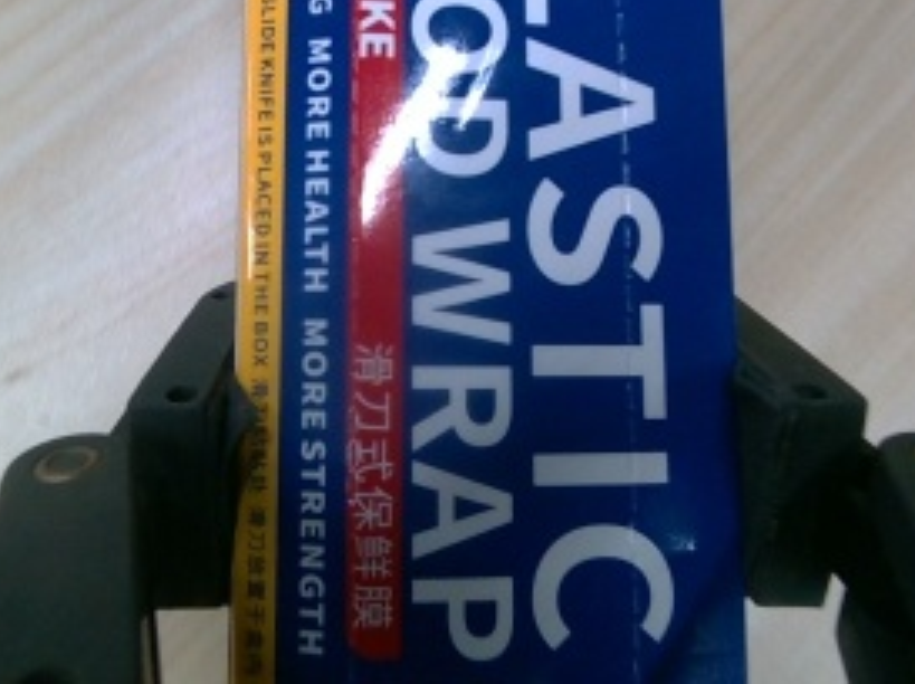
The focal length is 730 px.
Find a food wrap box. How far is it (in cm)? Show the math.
Pixel: (491, 524)
Edges: (239, 281), (728, 281)
Apparent size = 728 - 239 = 489 px
True size ≈ 5.5 cm
Depth = focal length * true size / apparent size = 730 * 5.5 / 489 = 8.2 cm
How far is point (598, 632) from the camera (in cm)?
7.6
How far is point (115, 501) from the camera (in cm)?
6.2
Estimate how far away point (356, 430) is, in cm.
7.8
